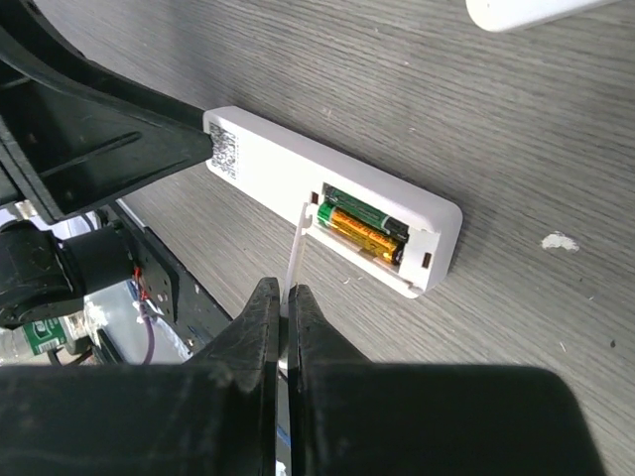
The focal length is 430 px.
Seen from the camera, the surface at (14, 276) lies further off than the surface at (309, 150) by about 174 millimeters.
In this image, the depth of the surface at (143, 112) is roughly 199 millimeters.
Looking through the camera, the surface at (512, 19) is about 110 millimeters away.
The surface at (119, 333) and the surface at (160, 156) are 560 millimeters apart.
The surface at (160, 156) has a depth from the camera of 211 millimeters.
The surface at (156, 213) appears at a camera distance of 392 millimeters.
